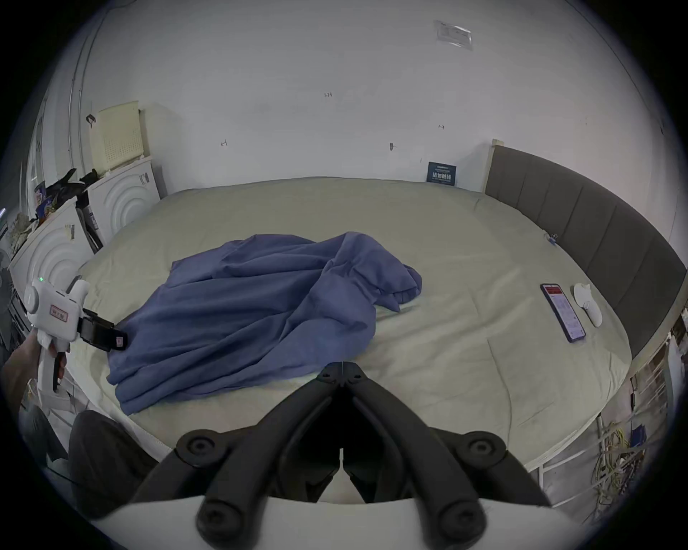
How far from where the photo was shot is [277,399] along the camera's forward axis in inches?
7.77

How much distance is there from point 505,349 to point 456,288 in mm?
144

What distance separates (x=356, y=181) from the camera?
0.939 meters

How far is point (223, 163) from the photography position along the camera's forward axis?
0.999 meters

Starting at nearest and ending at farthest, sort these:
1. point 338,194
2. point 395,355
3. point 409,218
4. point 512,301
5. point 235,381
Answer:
1. point 235,381
2. point 395,355
3. point 512,301
4. point 409,218
5. point 338,194

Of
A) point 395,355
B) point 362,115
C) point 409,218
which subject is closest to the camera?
point 395,355

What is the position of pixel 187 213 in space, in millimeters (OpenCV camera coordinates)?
(-666, -265, 671)

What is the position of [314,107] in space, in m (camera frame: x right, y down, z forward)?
(-0.153, -0.877, 0.816)

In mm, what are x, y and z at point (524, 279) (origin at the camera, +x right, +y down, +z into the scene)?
(420, 8, 354)

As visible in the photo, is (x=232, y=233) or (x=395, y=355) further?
(x=232, y=233)

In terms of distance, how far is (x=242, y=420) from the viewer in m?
0.171

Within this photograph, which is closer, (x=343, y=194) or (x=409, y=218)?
(x=409, y=218)

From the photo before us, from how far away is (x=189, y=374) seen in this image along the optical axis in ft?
0.608

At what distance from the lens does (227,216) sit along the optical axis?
0.598m

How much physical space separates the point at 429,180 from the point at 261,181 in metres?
0.989

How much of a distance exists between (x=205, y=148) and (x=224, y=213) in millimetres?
796

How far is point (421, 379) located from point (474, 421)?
0.091 metres

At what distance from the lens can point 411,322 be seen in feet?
0.940

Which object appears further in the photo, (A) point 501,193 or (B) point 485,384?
(A) point 501,193

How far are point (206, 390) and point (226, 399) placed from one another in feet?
0.094

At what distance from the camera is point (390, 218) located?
56.3cm

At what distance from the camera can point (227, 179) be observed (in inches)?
41.88

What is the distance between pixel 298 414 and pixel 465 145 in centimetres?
133.3
